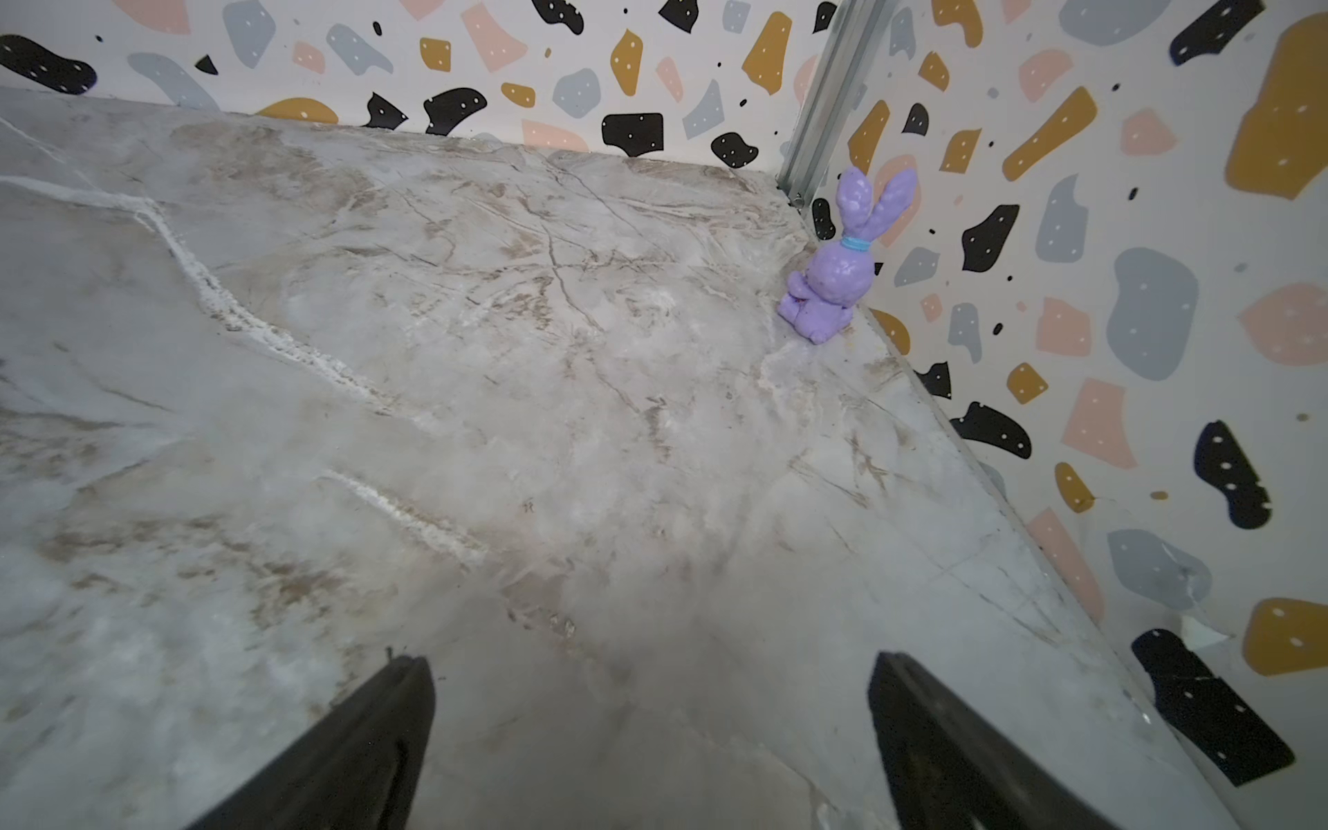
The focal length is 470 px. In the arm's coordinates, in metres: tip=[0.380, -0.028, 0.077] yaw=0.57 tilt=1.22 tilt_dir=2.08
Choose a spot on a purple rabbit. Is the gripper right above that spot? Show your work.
Purple rabbit: pixel (838, 274)
Going straight down, the gripper lands at: (620, 746)
Offset right in the image ≈ 0.100 m
Offset up in the image ≈ 0.196 m
Image right, in the arm's axes = (cos(yaw), sin(yaw)) = (cos(0.57), sin(0.57)) = (0.842, 0.540)
Image up, in the arm's axes = (-sin(yaw), cos(yaw)) = (-0.540, 0.842)
Move = offset right · image right + offset up · image up = 0.100 · (0.842, 0.540) + 0.196 · (-0.540, 0.842) = (-0.022, 0.219) m
Target = tip + move = (0.380, -0.028) + (-0.022, 0.219) = (0.358, 0.191) m
Length of the move = √((-0.022)² + 0.219²) = 0.220 m
Lined up (within 0.02 m)? 0.220 ≥ 0.02, so no
